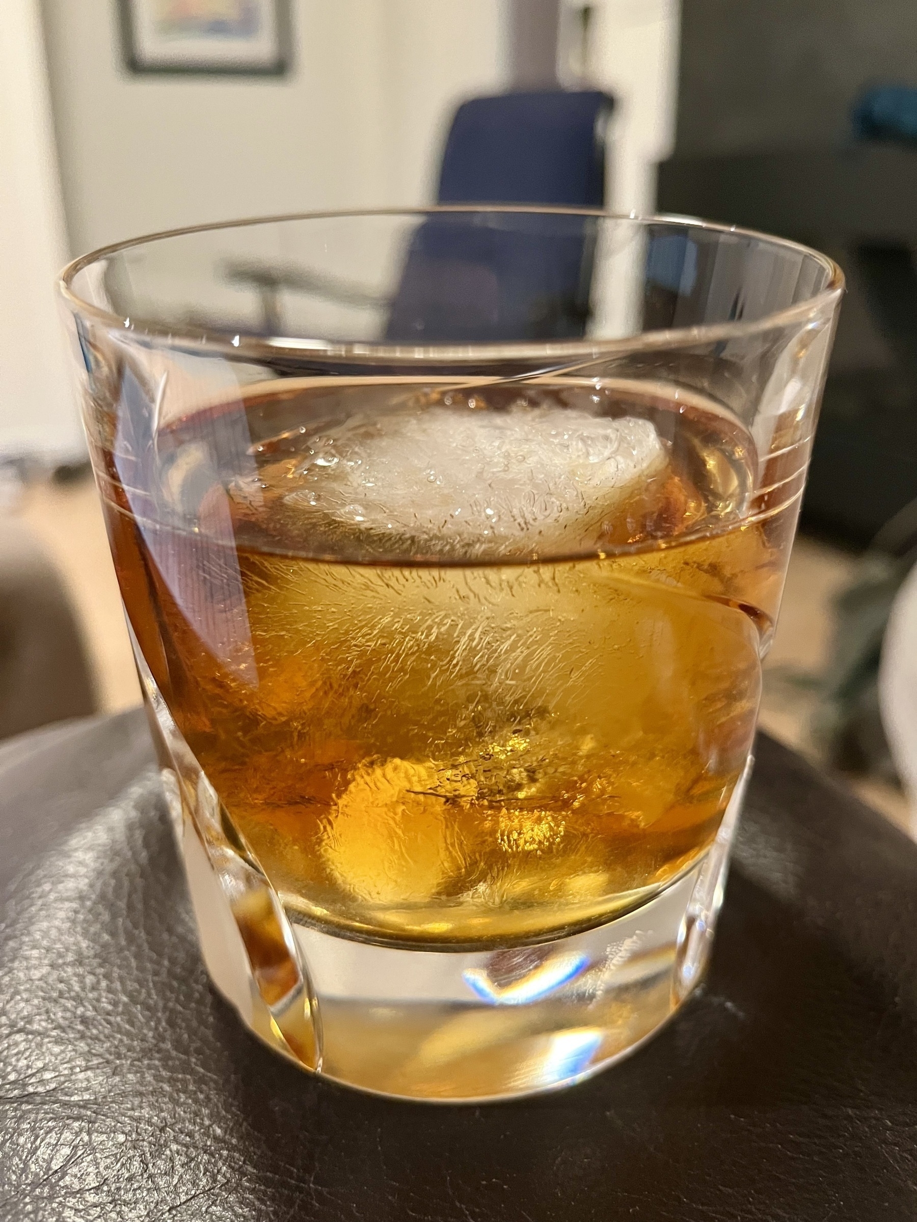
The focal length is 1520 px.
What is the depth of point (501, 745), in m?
0.181
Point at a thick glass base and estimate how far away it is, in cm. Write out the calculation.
Location: (434, 989)
Edge pixels: (199, 925), (669, 1013)
Span in the image = sqrt((669 - 199)^2 + (1013 - 925)^2) = 478 px
Physical span: about 6.3 cm
Depth = focal length * physical span / span in the image = 1520 * 6.3 / 478 = 20.0 cm
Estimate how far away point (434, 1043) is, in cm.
20.0
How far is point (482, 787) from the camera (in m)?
0.182
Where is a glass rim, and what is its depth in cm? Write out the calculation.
Location: (454, 351)
Edge pixels: (69, 302), (839, 296)
Span in the image = sqrt((839 - 69)^2 + (302 - 296)^2) = 770 px
Physical span: about 8.4 cm
Depth = focal length * physical span / span in the image = 1520 * 8.4 / 770 = 16.6 cm
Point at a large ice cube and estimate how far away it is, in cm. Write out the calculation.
Location: (474, 479)
Edge pixels: (282, 483), (664, 465)
Span in the image = sqrt((664 - 282)^2 + (483 - 465)^2) = 382 px
Physical span: about 4.8 cm
Depth = focal length * physical span / span in the image = 1520 * 4.8 / 382 = 19.1 cm
